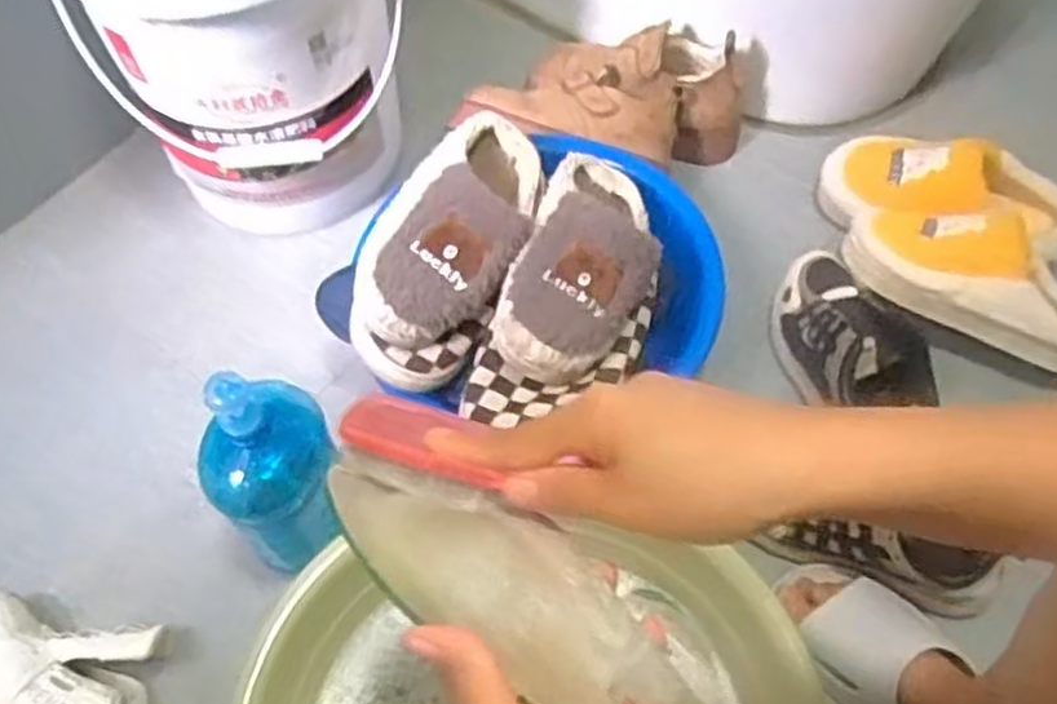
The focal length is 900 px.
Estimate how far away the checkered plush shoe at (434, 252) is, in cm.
79.6
